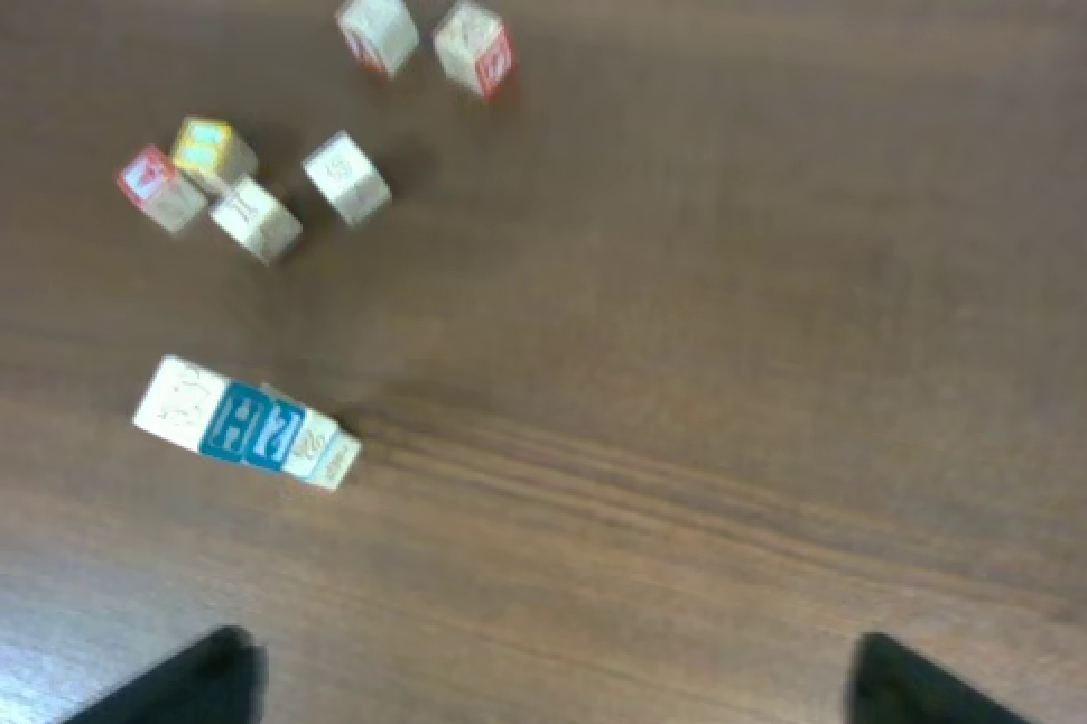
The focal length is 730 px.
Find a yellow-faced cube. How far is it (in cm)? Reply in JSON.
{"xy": [214, 158], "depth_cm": 41.0}
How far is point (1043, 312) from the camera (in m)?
0.35
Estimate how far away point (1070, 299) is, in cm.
34.8
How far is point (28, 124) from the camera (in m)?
0.48
